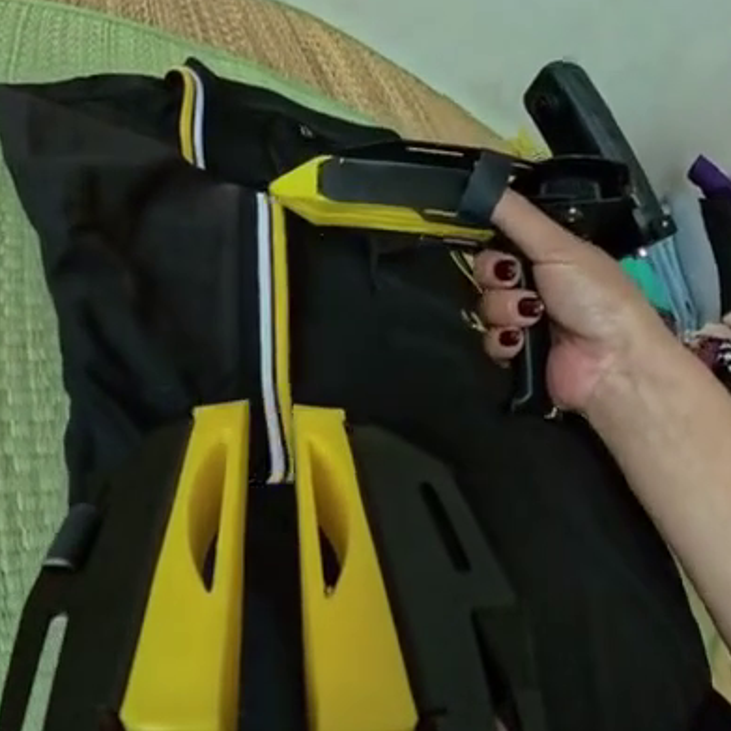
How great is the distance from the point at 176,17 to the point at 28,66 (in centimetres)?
18.6

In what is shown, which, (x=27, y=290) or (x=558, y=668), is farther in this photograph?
(x=558, y=668)

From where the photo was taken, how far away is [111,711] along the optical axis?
5.2cm

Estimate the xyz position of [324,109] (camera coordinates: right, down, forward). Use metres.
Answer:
(-0.029, -0.225, 0.435)

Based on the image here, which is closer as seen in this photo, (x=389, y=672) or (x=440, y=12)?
(x=389, y=672)

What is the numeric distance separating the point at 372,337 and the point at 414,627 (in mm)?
213

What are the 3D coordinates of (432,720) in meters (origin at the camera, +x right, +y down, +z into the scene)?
(0.011, 0.046, 0.059)

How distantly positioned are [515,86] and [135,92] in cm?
74.4

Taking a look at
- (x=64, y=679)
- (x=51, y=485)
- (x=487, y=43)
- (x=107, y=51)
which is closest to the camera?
(x=64, y=679)

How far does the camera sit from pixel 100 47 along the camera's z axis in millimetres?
282

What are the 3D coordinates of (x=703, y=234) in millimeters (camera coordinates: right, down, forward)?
(703, -280, 969)

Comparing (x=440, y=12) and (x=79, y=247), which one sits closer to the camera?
(x=79, y=247)

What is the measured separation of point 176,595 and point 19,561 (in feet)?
0.28

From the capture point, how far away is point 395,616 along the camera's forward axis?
0.244ft

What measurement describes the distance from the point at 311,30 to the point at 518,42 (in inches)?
14.20

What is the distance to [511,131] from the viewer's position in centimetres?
90.0

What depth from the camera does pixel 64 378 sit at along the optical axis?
0.529 ft

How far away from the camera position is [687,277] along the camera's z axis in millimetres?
956

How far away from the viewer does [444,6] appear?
2.077 ft

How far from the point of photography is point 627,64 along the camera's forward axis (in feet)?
2.67

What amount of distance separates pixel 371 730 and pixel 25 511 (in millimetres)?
124

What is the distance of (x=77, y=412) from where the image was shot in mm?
155

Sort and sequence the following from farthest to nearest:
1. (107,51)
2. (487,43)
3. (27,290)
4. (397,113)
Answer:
(487,43) > (397,113) > (107,51) > (27,290)
